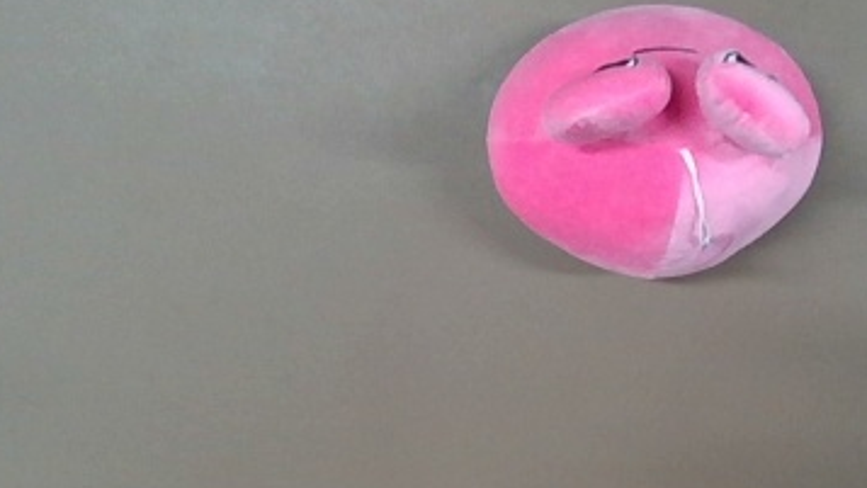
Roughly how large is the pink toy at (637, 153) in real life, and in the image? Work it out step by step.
Actual size ≈ 16.3 cm
Edges: (549, 241), (759, 32)
Apparent size = sqrt((759 - 549)^2 + (241 - 32)^2) = 296 px
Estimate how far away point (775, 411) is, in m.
0.634
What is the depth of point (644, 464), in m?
0.648
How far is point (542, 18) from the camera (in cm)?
58.4
